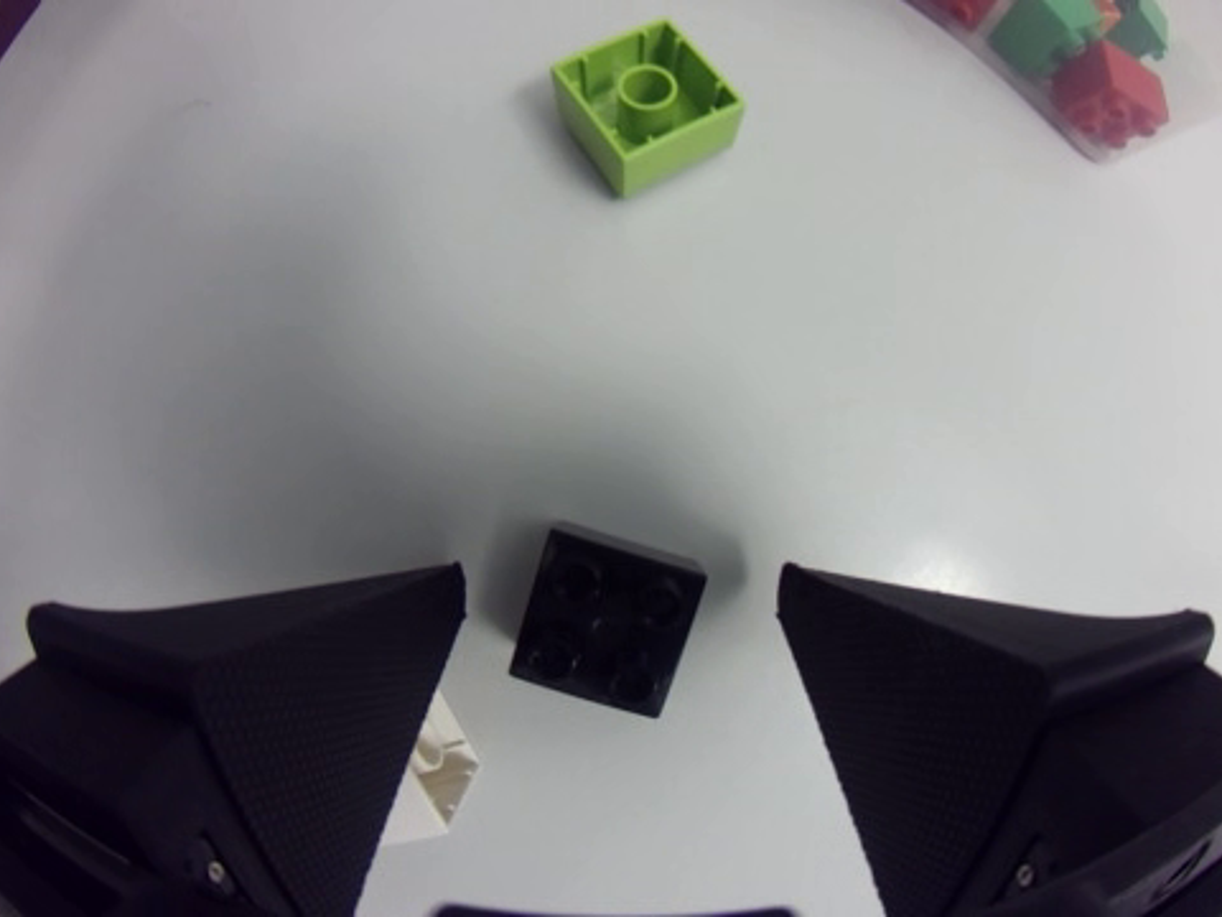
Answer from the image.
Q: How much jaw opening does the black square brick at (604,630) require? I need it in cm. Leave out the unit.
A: 3.1
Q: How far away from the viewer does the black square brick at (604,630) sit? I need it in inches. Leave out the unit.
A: 4.2
